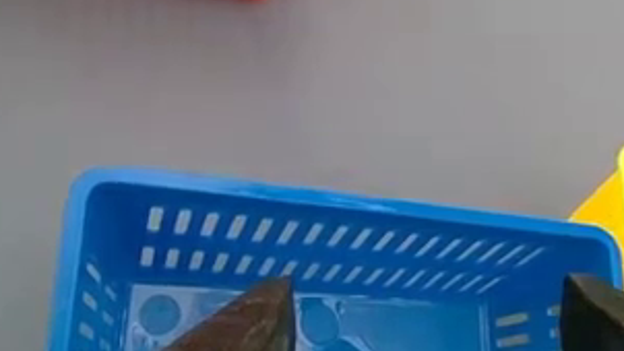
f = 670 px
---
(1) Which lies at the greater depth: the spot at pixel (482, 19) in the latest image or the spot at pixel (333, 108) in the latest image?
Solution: The spot at pixel (482, 19) in the latest image.
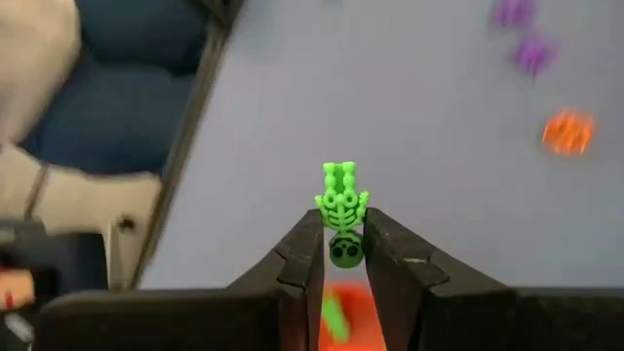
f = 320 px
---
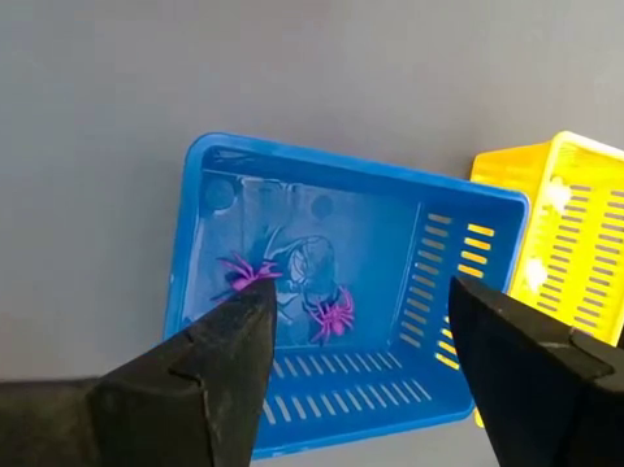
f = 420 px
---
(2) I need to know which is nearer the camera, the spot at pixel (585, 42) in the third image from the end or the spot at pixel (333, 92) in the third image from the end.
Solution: The spot at pixel (333, 92) in the third image from the end.
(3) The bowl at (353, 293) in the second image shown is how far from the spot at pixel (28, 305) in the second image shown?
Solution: 87.3 centimeters.
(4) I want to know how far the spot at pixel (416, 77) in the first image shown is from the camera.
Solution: 26.6 centimeters.
